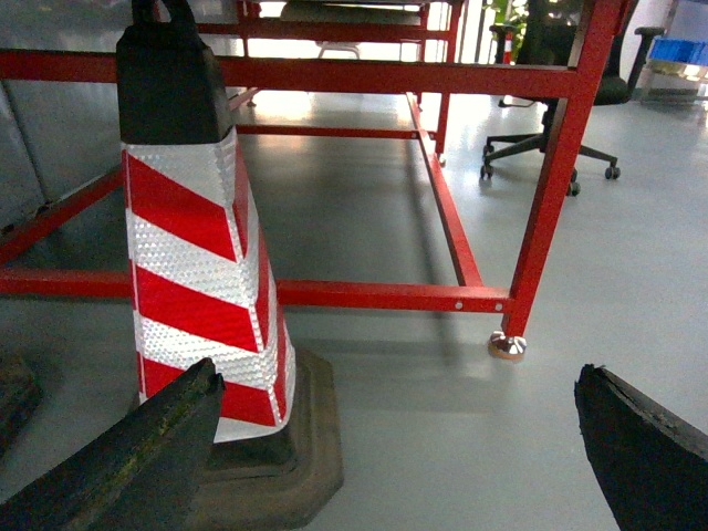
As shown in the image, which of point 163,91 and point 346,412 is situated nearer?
point 163,91

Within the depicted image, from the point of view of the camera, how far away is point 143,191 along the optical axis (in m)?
0.49

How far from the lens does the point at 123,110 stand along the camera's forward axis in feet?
1.49

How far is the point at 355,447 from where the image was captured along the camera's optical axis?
0.69 metres

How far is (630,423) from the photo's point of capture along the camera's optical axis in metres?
0.08

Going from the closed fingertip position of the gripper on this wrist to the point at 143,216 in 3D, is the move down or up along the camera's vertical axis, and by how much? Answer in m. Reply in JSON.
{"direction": "up", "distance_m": 0.089}

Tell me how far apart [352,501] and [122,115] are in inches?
22.57

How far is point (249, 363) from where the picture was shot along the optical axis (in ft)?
1.85

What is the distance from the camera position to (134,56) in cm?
43.5

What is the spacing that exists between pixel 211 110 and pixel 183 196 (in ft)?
0.33

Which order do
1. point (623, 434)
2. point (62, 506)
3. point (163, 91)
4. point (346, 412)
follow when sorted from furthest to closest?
point (346, 412) > point (163, 91) > point (623, 434) > point (62, 506)

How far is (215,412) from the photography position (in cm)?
9.4

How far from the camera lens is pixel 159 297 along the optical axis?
535 mm

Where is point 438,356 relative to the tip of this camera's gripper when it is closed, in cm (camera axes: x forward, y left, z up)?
(76.4, -14.1, -13.8)

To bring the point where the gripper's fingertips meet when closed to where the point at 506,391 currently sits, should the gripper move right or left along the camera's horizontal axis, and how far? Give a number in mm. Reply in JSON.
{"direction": "right", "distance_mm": 263}

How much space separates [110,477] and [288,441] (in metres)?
0.66

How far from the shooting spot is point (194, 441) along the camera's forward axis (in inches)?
3.32

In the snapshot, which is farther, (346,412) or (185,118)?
(346,412)

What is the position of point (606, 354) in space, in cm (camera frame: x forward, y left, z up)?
(97.4, -54.1, -17.7)

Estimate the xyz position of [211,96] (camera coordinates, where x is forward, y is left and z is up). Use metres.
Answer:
(0.459, 0.156, 0.185)

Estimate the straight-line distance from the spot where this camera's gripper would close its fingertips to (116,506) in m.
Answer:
0.06

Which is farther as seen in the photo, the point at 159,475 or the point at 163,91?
the point at 163,91

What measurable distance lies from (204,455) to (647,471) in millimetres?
83

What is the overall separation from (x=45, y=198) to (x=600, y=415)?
1612 mm

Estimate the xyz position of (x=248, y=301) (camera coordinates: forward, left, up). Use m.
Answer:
(0.546, 0.140, -0.033)

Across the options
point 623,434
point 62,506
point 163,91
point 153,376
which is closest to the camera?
point 62,506

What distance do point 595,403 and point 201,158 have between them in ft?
1.54
